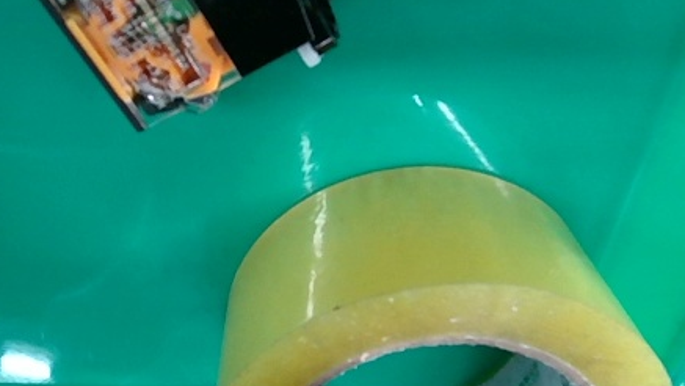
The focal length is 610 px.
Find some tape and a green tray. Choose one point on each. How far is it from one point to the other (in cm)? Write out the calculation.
Tape: pixel (411, 258), depth ≈ 12.3 cm
Green tray: pixel (7, 262), depth ≈ 17.0 cm
Offset across the image ≈ 10.4 cm
Depth offset = 17.0 - 12.3 = 4.7 cm
Distance = √(offset across the image² + depth offset²) = √(10.4² + 4.7²) = 11.4 cm
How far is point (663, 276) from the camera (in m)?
0.163
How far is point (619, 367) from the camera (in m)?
0.126
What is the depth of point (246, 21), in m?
0.108
